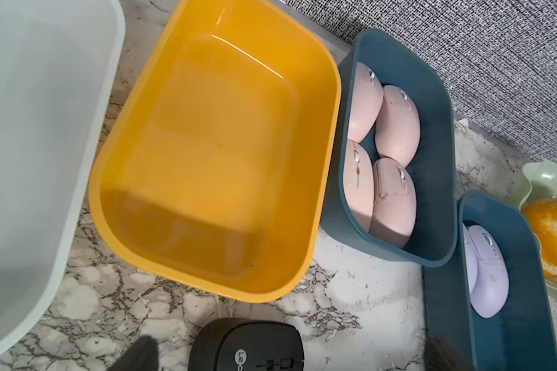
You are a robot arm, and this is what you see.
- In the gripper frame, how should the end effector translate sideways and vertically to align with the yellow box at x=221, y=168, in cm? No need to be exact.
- Left: 6 cm, down: 6 cm
